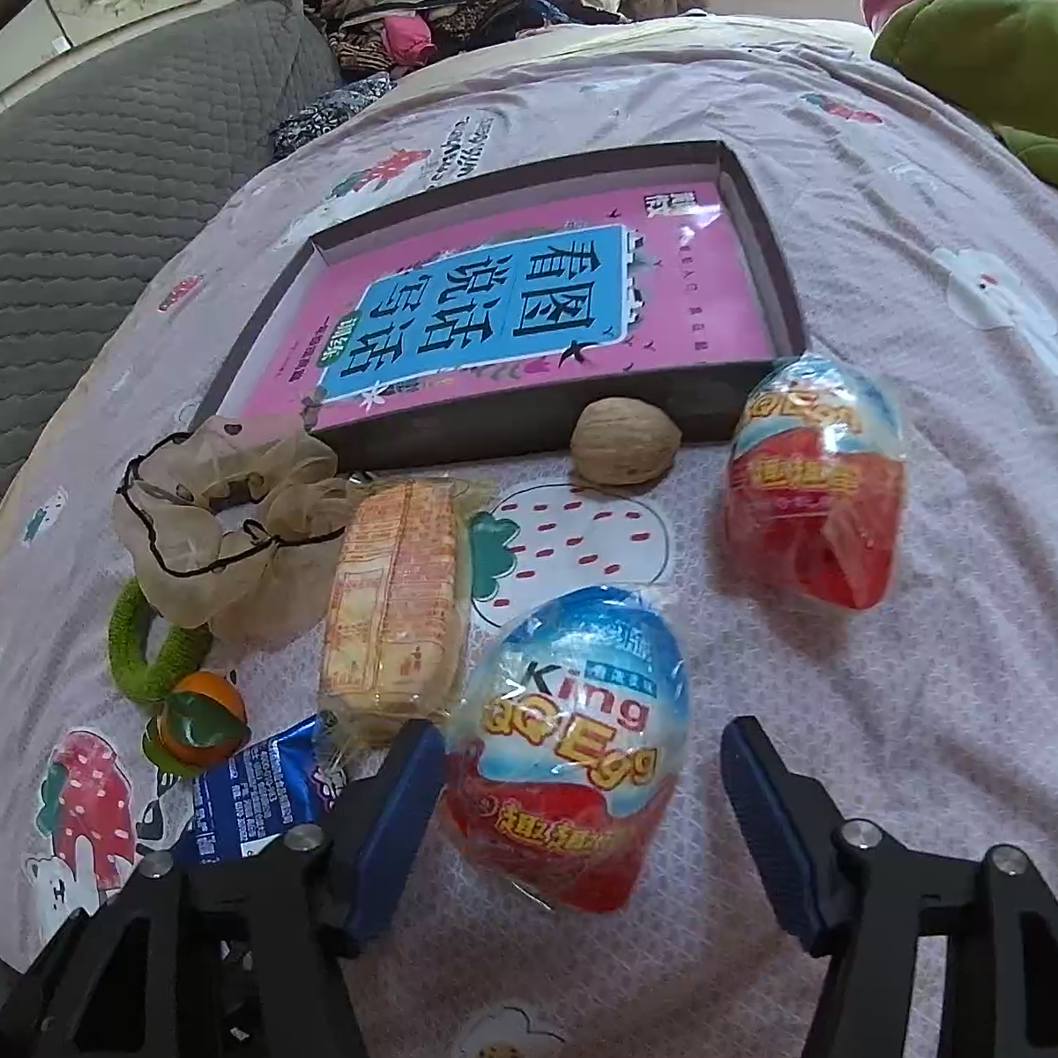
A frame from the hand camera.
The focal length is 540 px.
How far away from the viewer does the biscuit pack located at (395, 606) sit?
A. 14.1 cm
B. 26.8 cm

A

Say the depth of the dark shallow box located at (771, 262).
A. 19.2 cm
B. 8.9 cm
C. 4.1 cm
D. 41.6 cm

A

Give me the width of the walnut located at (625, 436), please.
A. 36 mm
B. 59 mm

A

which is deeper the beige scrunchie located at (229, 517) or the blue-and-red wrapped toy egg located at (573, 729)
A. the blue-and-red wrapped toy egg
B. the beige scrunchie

B

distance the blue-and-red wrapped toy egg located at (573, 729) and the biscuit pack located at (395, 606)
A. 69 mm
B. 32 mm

A

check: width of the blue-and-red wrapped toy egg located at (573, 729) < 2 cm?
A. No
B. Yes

A

